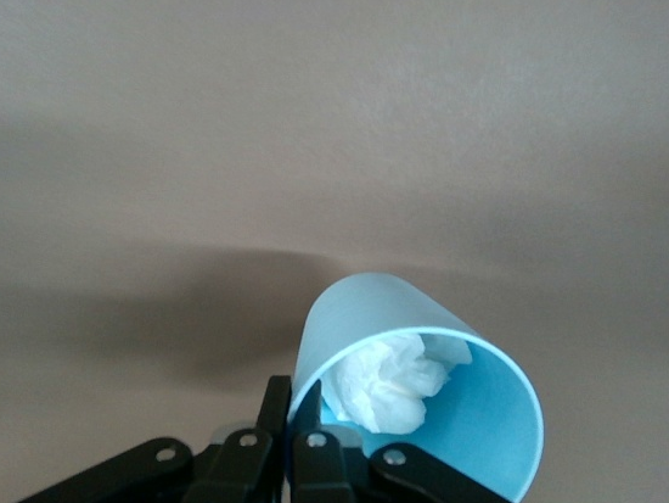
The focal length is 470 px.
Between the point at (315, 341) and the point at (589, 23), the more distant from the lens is the point at (589, 23).
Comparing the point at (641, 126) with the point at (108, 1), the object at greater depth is the point at (641, 126).
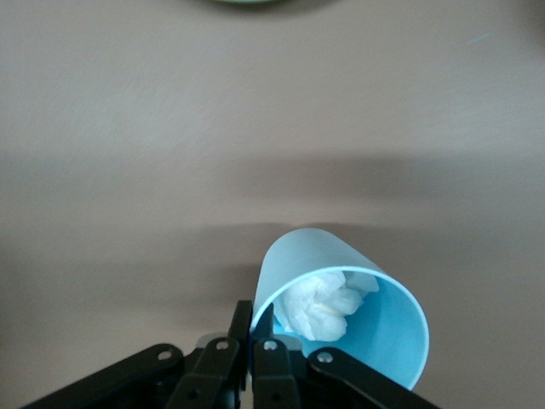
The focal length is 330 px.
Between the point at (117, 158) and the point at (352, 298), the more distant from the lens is the point at (117, 158).
